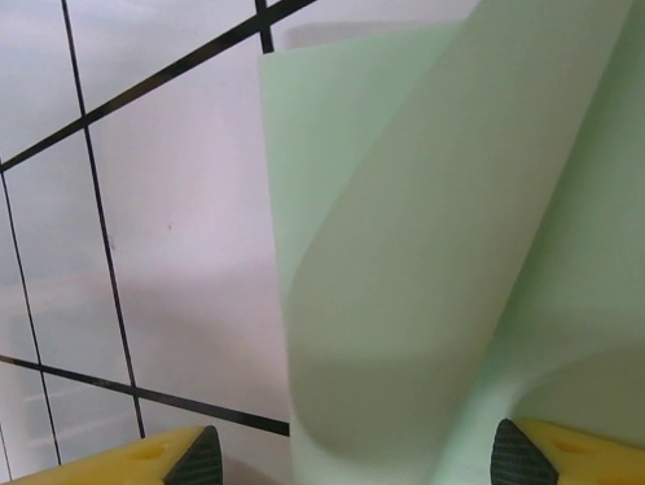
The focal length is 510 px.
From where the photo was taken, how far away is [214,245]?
0.474ft

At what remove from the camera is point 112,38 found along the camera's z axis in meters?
0.167

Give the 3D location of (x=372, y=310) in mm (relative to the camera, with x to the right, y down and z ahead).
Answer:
(11, 15, 109)

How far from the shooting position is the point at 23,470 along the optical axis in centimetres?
31.0

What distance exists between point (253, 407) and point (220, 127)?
0.077 meters

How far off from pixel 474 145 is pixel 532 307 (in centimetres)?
3.0

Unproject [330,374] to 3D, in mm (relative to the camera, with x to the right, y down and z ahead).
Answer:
(2, 31, 120)

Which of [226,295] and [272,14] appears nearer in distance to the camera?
[272,14]

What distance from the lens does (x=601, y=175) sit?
0.246ft

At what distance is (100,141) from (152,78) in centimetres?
4.1

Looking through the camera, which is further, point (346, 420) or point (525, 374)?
point (346, 420)

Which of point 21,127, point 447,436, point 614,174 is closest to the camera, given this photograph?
point 614,174

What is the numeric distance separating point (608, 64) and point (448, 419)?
0.068m

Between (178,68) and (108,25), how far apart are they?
0.136 ft

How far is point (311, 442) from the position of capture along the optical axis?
0.128m

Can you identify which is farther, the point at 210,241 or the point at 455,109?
the point at 210,241

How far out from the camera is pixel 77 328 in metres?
0.221

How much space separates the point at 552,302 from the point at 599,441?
0.073ft

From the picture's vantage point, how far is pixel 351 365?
115 millimetres

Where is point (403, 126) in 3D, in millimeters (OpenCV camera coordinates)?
(15, -22, 98)

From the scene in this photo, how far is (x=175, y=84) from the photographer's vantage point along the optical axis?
0.146 meters

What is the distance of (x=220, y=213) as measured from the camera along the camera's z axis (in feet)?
0.460

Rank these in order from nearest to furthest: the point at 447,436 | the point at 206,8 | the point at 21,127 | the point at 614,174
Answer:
the point at 614,174, the point at 447,436, the point at 206,8, the point at 21,127
